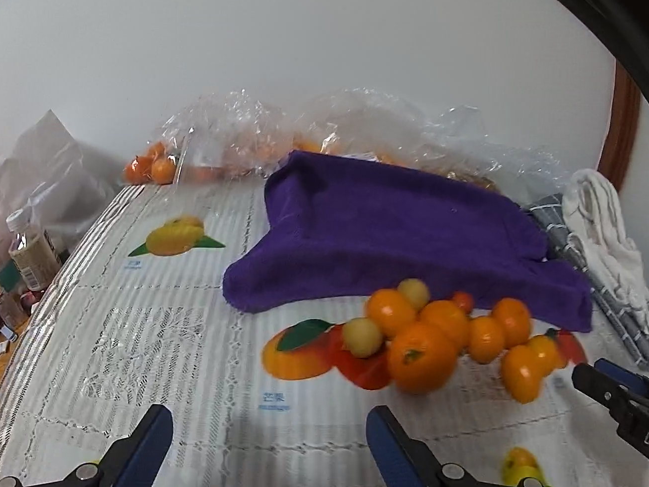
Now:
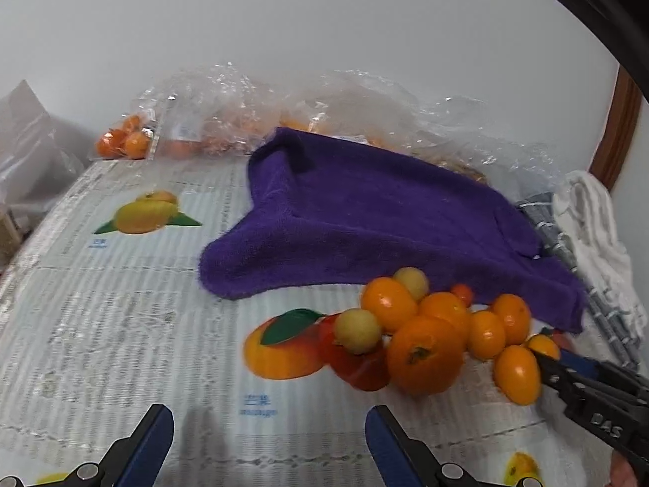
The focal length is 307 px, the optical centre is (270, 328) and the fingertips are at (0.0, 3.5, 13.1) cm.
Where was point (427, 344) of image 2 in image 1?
[419, 347]
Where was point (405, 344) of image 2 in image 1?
[400, 347]
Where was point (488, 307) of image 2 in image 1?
[489, 312]
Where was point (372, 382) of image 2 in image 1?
[375, 381]
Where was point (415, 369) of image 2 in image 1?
[410, 369]
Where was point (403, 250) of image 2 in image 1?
[404, 264]
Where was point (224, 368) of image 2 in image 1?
[246, 371]
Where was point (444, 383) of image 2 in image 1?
[439, 383]
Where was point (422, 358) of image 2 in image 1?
[415, 360]
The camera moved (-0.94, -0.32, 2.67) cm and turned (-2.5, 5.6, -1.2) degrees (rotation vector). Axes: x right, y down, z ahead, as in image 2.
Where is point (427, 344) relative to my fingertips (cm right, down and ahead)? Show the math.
Match in image 1: (419, 347)
Lens distortion: large, but it mostly cancels out here
With the camera's turn undone = (419, 347) rotated by (2.5, -5.6, 1.2) degrees = (383, 336)
Shift in x = 383 - 427 = -44 px
Pixels from centre = 383 - 270 = 113 px
Depth = (focal length * move right - pixels from centre * move ahead) / shift = (307 * (-0.94) - 113 * 2.67) / (-44) = (-288.58 - 301.71) / (-44) = -590.29 / (-44) = 13.4 cm
Right of the camera ≈ 7.6 cm
Down from the camera ≈ 0.8 cm
Offset = (right, down, depth) - fingertips = (7.6, 0.8, 13.4) - (0.0, 3.5, 13.1) = (7.6, -2.7, 0.3) cm
If I closed now, would that point be between the fingertips? no
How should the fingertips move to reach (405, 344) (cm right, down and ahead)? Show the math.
Match in image 1: (400, 347)
Lens distortion: small
With the camera's turn undone = (400, 347) rotated by (2.5, -5.6, 1.2) degrees = (365, 335)
Shift in x = 365 - 405 = -40 px
Pixels from centre = 365 - 270 = 95 px
Depth = (focal length * move right - pixels from centre * move ahead) / shift = (307 * (-0.94) - 95 * 2.67) / (-40) = (-288.58 - 253.65) / (-40) = -542.23 / (-40) = 13.6 cm
Right of the camera ≈ 6.4 cm
Down from the camera ≈ 0.8 cm
Offset = (right, down, depth) - fingertips = (6.4, 0.8, 13.6) - (0.0, 3.5, 13.1) = (6.4, -2.7, 0.5) cm
If I closed now, would that point be between the fingertips? no
